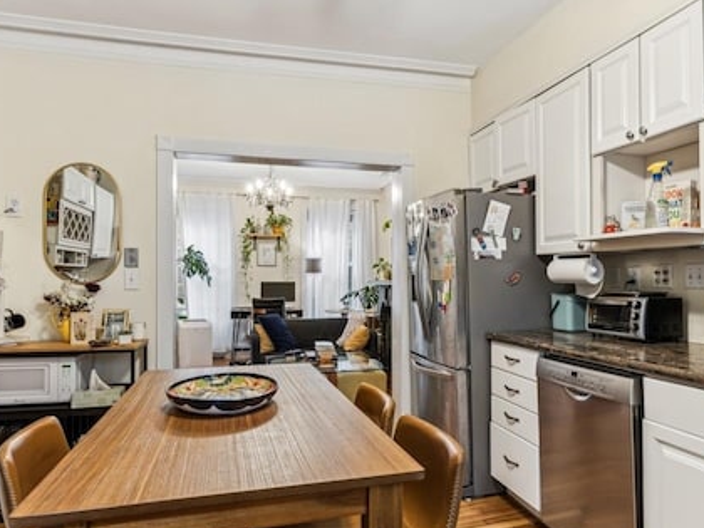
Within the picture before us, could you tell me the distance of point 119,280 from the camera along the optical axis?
3153mm

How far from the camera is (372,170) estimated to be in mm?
3683

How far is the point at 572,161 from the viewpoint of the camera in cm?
260

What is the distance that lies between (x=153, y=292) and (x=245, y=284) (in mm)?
4926

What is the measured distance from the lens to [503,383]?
2.72 metres

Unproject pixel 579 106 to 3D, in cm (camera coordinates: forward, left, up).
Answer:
(256, -113, 78)

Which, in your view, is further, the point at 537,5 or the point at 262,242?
the point at 262,242

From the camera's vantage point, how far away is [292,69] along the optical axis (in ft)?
11.3

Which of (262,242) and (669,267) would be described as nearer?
(669,267)

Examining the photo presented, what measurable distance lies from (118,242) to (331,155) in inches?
55.4

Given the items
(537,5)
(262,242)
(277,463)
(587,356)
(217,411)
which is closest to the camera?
(277,463)

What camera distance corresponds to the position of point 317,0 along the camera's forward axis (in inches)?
110

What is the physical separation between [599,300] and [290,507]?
2069mm

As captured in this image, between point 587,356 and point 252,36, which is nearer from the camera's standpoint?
point 587,356

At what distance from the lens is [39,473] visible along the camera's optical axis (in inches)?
54.4

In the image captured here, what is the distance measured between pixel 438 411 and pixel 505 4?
2.31 metres

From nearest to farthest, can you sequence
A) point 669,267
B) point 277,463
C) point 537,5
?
point 277,463 < point 669,267 < point 537,5

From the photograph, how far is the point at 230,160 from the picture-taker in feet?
11.3

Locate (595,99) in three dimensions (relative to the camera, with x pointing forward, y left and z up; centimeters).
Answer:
(245, -116, 78)

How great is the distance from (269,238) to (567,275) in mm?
6028

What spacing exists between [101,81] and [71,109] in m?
0.24

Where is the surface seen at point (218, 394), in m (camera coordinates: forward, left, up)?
(1.50, 0.38, -0.38)

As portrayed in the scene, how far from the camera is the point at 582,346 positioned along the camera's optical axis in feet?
7.21
